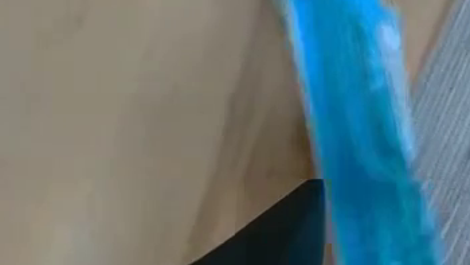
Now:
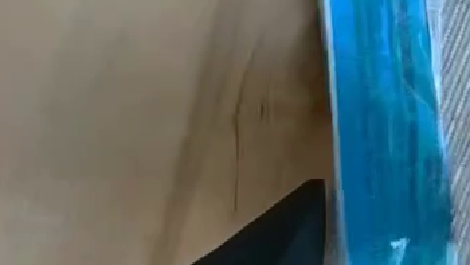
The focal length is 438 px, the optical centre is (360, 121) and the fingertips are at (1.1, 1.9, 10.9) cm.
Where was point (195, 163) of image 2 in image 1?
[212, 213]
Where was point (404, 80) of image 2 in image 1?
[379, 150]
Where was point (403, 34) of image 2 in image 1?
[372, 109]
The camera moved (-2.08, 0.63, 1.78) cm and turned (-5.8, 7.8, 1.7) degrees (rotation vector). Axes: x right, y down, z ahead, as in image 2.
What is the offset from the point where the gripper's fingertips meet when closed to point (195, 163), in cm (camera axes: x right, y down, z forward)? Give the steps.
Same point in image 1: (212, 213)
Lens distortion: small
Without the rotation = (212, 213) rotated by (5.8, -7.8, -1.7) degrees = (147, 177)
Disparity in x = 147 − 195 = -48 px
Pixels from centre = 147 − 360 = -213 px
Depth = (focal length × move right − pixels from centre × move ahead) ÷ disparity = (438 × (-2.08) − (-213) × 1.78) ÷ (-48) = (-911.04 − (-379.14)) ÷ (-48) = -531.9 ÷ (-48) = 11.1 cm
Right of the camera = (x − centre x) × depth ÷ focal length = (195 − 360) × 11.1 ÷ 438 = -4.2 cm
Down from the camera = (y − centre y) × depth ÷ focal length = (163 − 121) × 11.1 ÷ 438 = 1.1 cm
From the fingertips = (right, down, depth) − fingertips = (-4.2, 1.1, 11.1) − (1.1, 1.9, 10.9) = (-5.3, -0.8, 0.2) cm
Between the fingers? no
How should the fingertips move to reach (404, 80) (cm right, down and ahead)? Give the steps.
Same point in image 1: (379, 150)
Lens distortion: small
Without the rotation = (379, 150) rotated by (5.8, -7.8, -1.7) degrees = (319, 106)
Disparity in x = 319 − 404 = -85 px
Pixels from centre = 319 − 360 = -41 px
Depth = (focal length × move right − pixels from centre × move ahead) ÷ disparity = (438 × (-2.08) − (-41) × 1.78) ÷ (-85) = (-911.04 − (-72.98)) ÷ (-85) = -838.06 ÷ (-85) = 9.9 cm
Right of the camera = (x − centre x) × depth ÷ focal length = (404 − 360) × 9.9 ÷ 438 = 1.0 cm
Down from the camera = (y − centre y) × depth ÷ focal length = (80 − 121) × 9.9 ÷ 438 = -0.9 cm
From the fingertips = (right, down, depth) − fingertips = (1.0, -0.9, 9.9) − (1.1, 1.9, 10.9) = (-0.1, -2.8, -1.0) cm
Between the fingers? no
